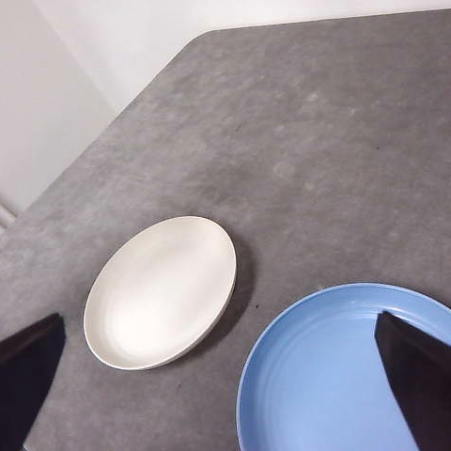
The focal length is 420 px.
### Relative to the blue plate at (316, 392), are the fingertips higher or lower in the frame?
The fingertips are higher in the frame.

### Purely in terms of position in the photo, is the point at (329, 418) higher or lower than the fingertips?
The point at (329, 418) is lower in the photo.

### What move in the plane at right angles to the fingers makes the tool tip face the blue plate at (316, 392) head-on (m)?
About 0.08 m right and 0.19 m down.

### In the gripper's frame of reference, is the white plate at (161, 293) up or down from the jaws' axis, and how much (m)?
For the arm to point straight at the white plate at (161, 293), its up/down shift in the gripper's frame is 0.19 m down.

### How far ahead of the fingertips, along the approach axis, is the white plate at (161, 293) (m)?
0.33 m from the fingertips.

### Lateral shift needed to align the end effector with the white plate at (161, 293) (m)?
0.07 m left to line up with the white plate at (161, 293).

